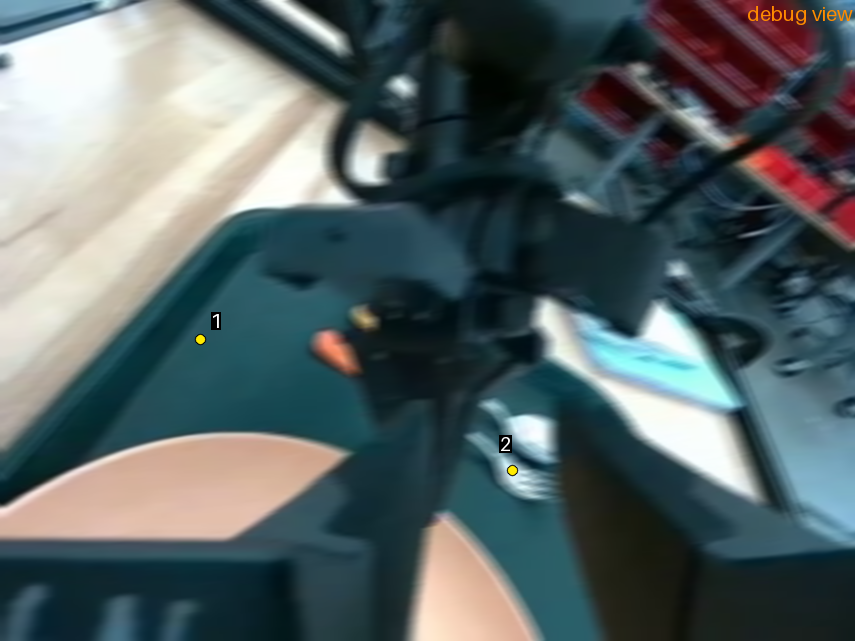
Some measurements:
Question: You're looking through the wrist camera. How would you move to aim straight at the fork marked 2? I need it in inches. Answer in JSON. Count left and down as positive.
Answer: {"left_in": -1.6, "down_in": 6.4}

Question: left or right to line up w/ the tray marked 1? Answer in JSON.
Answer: {"estimate": "left"}

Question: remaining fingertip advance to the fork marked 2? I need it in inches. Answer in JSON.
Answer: {"estimate_in": 8.6}

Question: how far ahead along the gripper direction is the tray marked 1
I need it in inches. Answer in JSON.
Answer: {"estimate_in": 7.5}

